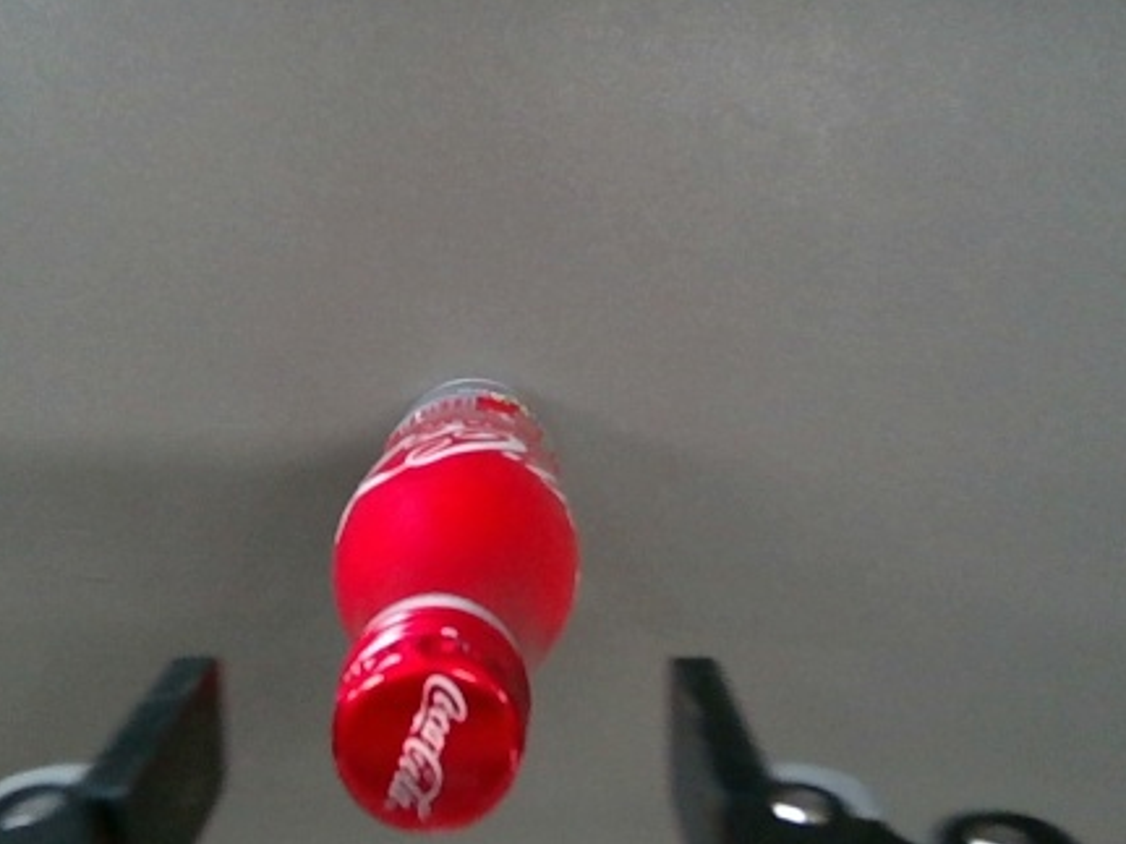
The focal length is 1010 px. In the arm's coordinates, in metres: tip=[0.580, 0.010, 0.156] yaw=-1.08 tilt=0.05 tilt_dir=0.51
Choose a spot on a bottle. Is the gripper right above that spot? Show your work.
Bottle: at (458, 536)
Going straight down, the gripper lands at: (431, 694)
Gap right in the picture ≈ 0.003 m
Gap up in the picture ≈ 0.016 m
Picture right, in the arm's axes = (cos(yaw), sin(yaw)) = (cos(-1.08), sin(-1.08)) = (0.471, -0.882)
Picture up, in the arm's axes = (-sin(yaw), cos(yaw)) = (0.882, 0.471)
Move = gap right × picture right + gap up × picture up = 0.003 × (0.471, -0.882) + 0.016 × (0.882, 0.471) = (0.016, 0.005) m
Goal = tip + move = (0.580, 0.010) + (0.016, 0.005) = (0.596, 0.015) m
Distance to move = √(0.016² + 0.005²) = 0.017 m
Lined up (within 0.02 m)? 0.017 < 0.02, so yes
